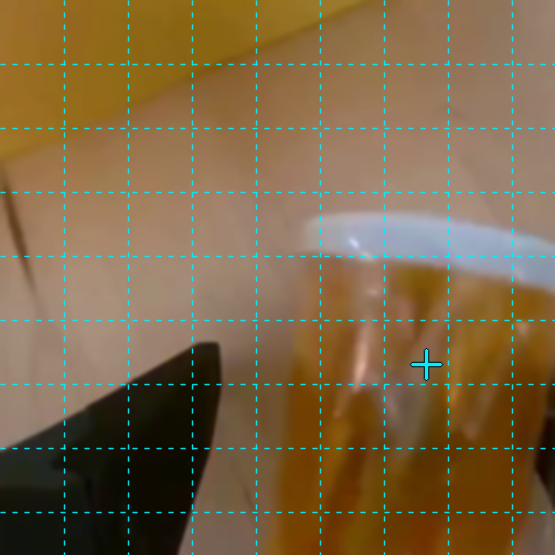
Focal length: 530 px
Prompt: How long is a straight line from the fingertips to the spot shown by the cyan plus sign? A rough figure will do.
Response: 1 inch

